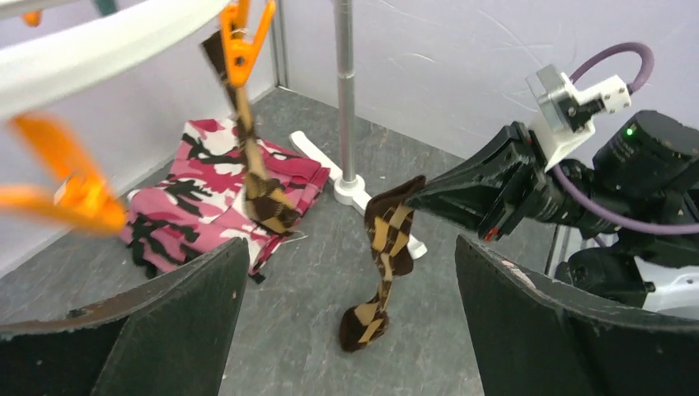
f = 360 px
The distance between the lens and pixel (650,155) is 28.1cm.
Comparing pixel (178,332) with pixel (133,115), the nearer to the camera is pixel (178,332).
From the camera, pixel (403,116) is more distant than pixel (673,209) by 51.6cm.
Checking pixel (374,138) against pixel (557,153), the farther from the camera turns out to be pixel (374,138).
The direct distance between pixel (133,115) and pixel (403,116) works out to 54.4cm.
